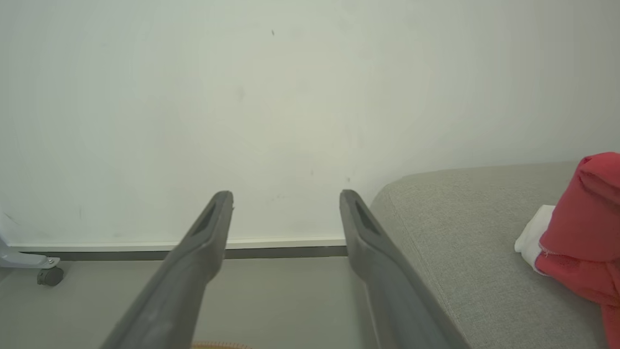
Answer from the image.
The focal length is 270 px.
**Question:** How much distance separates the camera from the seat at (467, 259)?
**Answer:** roughly 31.2 centimeters

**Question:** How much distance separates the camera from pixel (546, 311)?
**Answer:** roughly 23.8 centimeters

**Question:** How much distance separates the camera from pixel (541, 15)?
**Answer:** roughly 51.5 centimeters

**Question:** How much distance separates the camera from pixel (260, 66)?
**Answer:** roughly 56.2 centimeters

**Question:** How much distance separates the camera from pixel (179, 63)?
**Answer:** roughly 55.8 centimeters

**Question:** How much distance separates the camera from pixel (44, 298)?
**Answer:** roughly 67.3 centimeters

